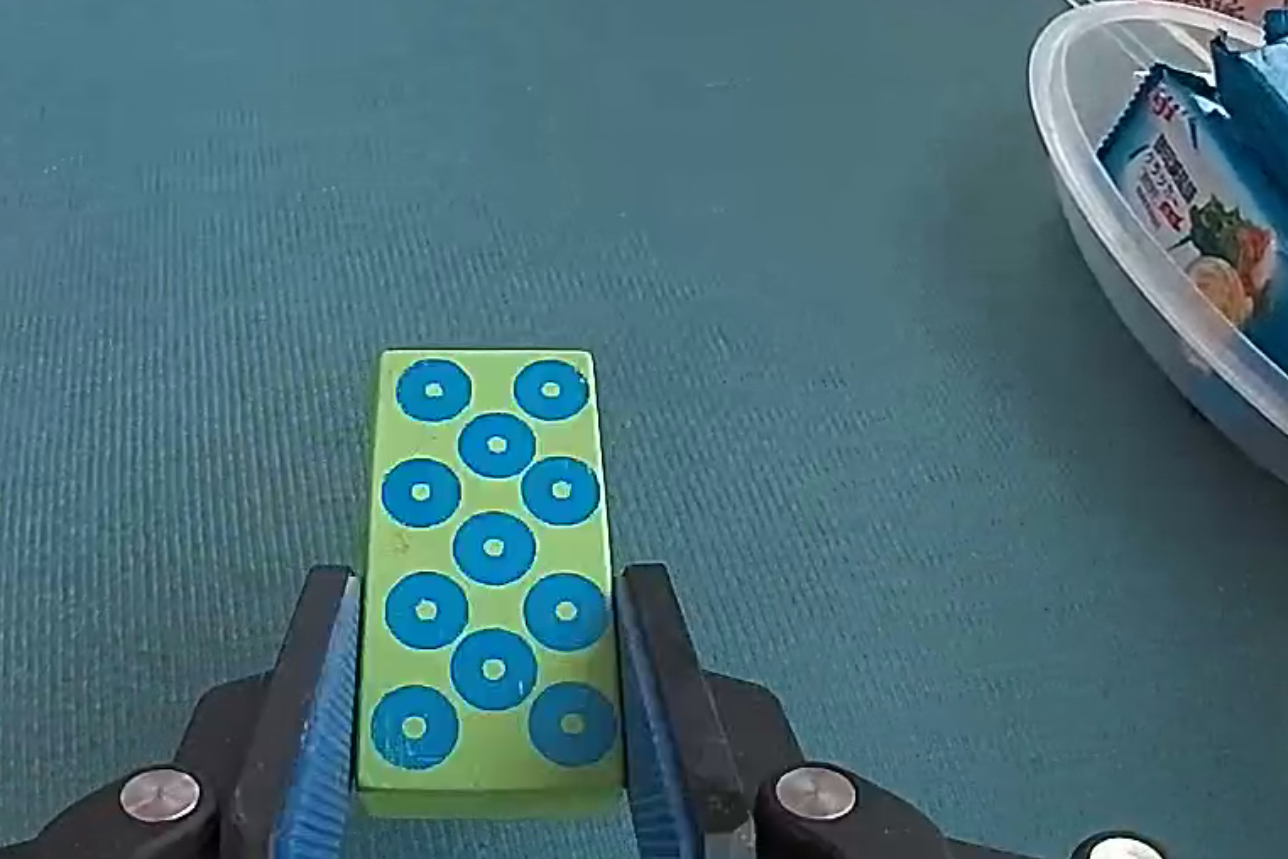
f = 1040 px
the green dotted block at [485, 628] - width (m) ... 0.03
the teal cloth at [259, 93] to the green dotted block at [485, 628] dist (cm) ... 20
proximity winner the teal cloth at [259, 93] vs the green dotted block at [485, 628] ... green dotted block
